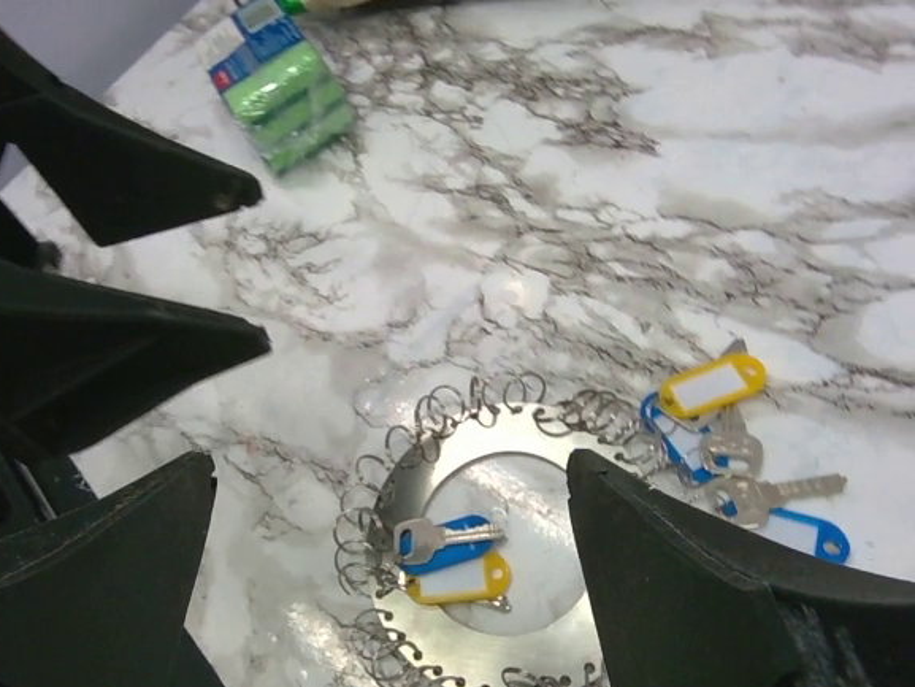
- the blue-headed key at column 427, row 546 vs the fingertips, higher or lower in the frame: lower
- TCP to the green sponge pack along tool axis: 35 cm
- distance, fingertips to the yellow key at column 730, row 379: 21 cm
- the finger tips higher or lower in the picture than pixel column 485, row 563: higher
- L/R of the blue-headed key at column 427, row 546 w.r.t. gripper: right
